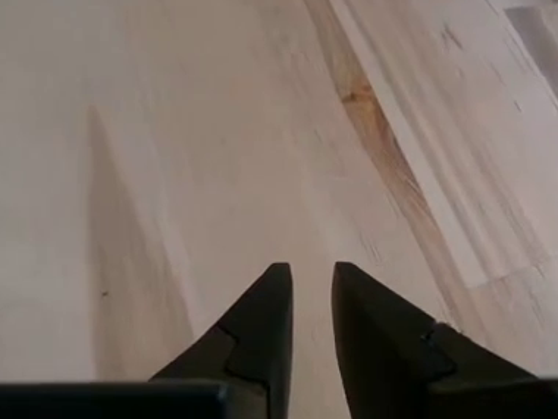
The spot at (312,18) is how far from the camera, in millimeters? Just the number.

194

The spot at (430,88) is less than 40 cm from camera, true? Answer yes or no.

yes

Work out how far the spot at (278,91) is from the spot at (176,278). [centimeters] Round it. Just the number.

8

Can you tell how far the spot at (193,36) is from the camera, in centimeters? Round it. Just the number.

18

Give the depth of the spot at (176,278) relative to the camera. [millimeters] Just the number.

144

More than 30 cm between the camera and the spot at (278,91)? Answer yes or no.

no

